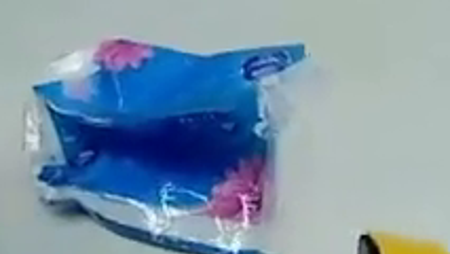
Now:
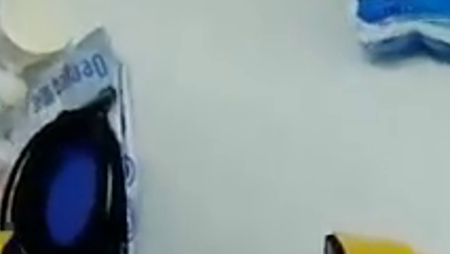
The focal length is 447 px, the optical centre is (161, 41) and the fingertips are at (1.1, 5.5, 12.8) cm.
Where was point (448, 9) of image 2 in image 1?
[106, 186]
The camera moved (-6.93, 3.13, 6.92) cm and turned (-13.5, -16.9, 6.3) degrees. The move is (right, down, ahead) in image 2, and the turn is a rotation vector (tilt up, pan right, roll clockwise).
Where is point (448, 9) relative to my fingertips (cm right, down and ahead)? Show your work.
Same point in image 1: (106, 186)
Lens distortion: too large to triangulate
Depth ≈ 14.7 cm
Right of the camera ≈ 11.1 cm
Down from the camera ≈ -1.2 cm
From the fingertips = (right, down, depth) - fingertips = (11.1, -1.2, 14.7) - (1.1, 5.5, 12.8) = (10.0, -6.7, 1.9) cm
Between the fingers? no
